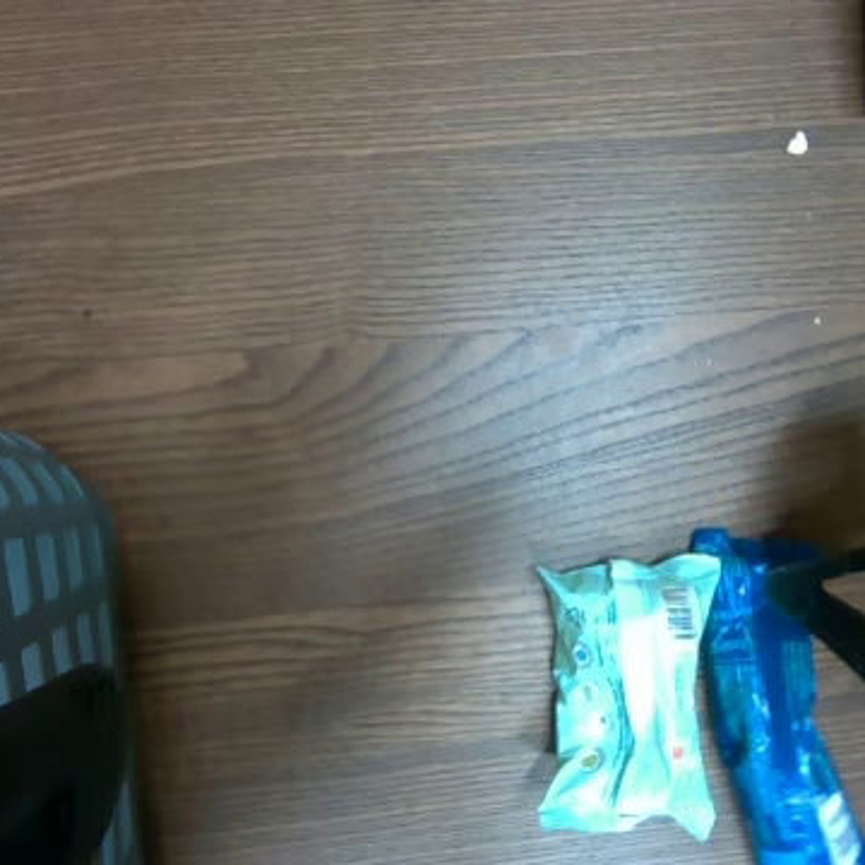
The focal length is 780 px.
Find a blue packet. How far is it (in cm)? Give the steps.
Pixel: (758, 652)
Edges: (709, 711), (816, 691)
Size in pixels = √((816 - 709)² + (711 - 691)²) = 109 px
Real size ≈ 4.9 cm
Distance = focal length × real size / size in pixels = 780 × 4.9 / 109 = 35.1 cm
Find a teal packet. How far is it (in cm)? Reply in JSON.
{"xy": [630, 609], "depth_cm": 35.4}
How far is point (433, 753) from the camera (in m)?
0.370
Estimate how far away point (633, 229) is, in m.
0.383
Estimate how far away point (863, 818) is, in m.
0.391
